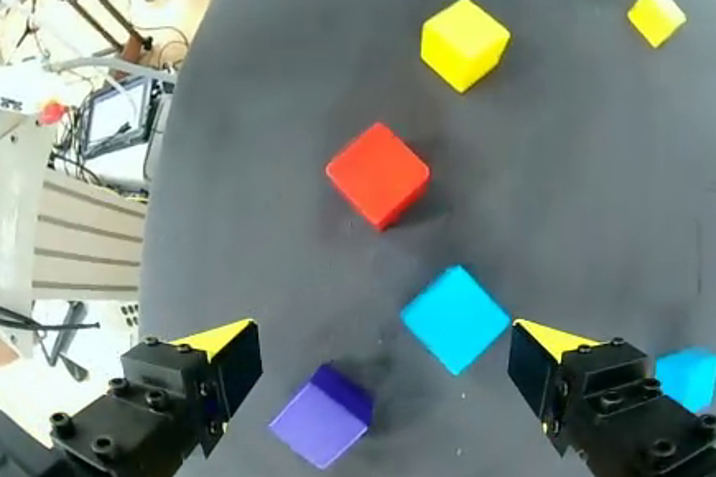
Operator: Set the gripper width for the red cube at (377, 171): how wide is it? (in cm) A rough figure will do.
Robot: 3 centimetres.
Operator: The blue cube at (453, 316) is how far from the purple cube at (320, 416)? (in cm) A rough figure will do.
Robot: 6 centimetres.
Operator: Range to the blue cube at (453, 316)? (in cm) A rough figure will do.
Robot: 12 centimetres.
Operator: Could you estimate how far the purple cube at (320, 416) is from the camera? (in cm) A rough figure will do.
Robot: 11 centimetres.
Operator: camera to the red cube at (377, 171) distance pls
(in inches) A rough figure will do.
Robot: 5 inches.
